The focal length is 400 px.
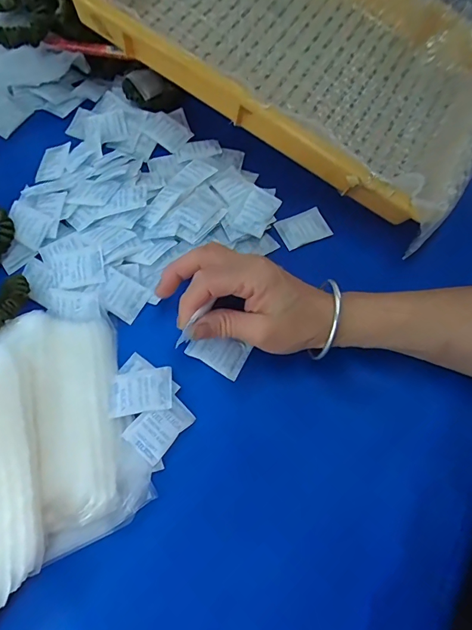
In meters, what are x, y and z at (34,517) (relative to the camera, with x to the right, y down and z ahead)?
(-0.124, 0.125, 0.245)

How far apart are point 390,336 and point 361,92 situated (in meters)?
0.268

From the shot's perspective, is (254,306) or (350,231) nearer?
(254,306)

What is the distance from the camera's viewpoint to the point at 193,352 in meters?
0.314

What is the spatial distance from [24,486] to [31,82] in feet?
1.349

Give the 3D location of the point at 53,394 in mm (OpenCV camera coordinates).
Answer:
(-135, 59, 295)

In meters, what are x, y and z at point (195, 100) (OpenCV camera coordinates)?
(-0.039, -0.208, 0.385)

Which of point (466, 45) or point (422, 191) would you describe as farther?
point (466, 45)

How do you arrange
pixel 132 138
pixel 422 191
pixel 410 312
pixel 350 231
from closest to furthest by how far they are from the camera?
1. pixel 410 312
2. pixel 422 191
3. pixel 350 231
4. pixel 132 138

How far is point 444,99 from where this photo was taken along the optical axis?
0.419 meters

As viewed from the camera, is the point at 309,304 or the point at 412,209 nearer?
the point at 309,304

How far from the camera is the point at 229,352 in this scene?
0.314 metres

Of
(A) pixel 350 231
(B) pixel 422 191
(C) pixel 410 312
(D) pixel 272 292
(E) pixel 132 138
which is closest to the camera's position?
(D) pixel 272 292

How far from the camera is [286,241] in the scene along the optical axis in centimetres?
36.8

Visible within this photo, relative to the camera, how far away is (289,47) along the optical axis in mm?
414

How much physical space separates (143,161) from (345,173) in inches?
8.02

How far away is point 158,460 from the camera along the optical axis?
0.286 meters

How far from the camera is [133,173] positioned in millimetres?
370

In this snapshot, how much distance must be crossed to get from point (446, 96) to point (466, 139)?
0.263 ft

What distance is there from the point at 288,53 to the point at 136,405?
1.244ft

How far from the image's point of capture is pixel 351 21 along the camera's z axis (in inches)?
17.31

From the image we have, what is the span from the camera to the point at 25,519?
24.2 centimetres

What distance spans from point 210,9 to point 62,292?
12.91 inches
